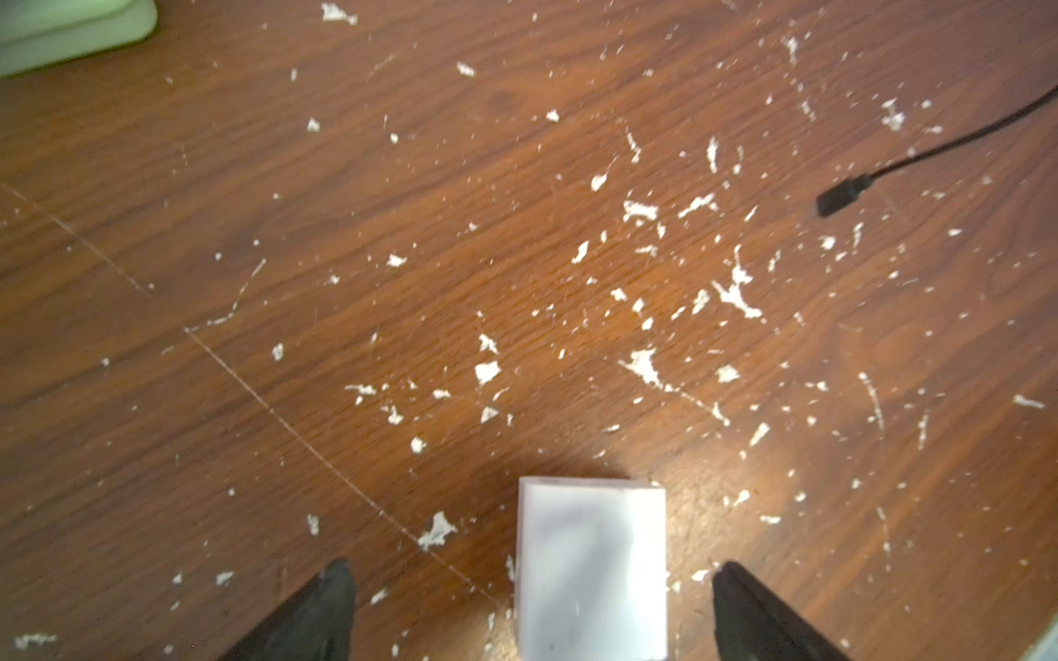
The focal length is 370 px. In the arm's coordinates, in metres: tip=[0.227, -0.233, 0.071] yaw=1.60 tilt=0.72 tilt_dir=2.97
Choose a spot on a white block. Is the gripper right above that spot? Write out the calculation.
White block: pixel (593, 573)
Where the gripper would land: (516, 546)
Offset right in the picture ≈ 0.024 m
Offset up in the picture ≈ -0.008 m
Picture right, in the arm's axes = (cos(yaw), sin(yaw)) = (cos(1.60), sin(1.60)) = (-0.029, 1.000)
Picture up, in the arm's axes = (-sin(yaw), cos(yaw)) = (-1.000, -0.029)
Move = offset right · picture right + offset up · picture up = 0.024 · (-0.029, 1.000) + (-0.008) · (-1.000, -0.029) = (0.007, 0.024) m
Target = tip + move = (0.227, -0.233) + (0.007, 0.024) = (0.234, -0.209) m
Length of the move = √(0.007² + 0.024²) = 0.025 m
Lined up (within 0.02 m)? 0.025 ≥ 0.02, so no
